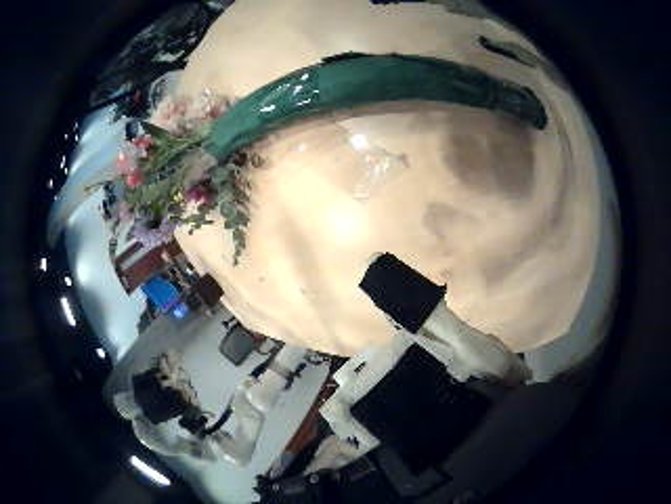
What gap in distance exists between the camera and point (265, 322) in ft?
1.62

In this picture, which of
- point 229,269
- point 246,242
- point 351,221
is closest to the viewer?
point 351,221

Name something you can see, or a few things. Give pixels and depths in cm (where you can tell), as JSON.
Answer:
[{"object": "table", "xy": [420, 211], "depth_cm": 11.7}, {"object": "bouquet", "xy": [315, 95]}]

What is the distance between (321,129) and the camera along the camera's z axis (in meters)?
0.11

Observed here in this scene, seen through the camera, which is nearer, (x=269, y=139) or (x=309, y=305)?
(x=269, y=139)

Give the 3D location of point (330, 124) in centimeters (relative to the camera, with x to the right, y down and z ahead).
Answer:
(0.0, -10.1, 10.9)

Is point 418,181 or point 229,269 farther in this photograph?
point 229,269

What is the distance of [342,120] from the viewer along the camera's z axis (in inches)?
4.08

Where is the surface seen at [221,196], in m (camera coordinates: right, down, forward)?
(-0.131, -0.063, 0.162)

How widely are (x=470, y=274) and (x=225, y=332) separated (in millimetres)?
3068

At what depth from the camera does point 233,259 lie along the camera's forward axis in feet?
0.90

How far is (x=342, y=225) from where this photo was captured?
0.519ft

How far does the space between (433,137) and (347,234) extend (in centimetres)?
11.4

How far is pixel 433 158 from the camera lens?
92 mm

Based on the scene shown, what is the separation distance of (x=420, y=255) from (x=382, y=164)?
8.8 cm

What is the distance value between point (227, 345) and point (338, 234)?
2.62 meters

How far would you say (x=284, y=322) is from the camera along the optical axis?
1.310ft

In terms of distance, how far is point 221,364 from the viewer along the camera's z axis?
1.72 metres
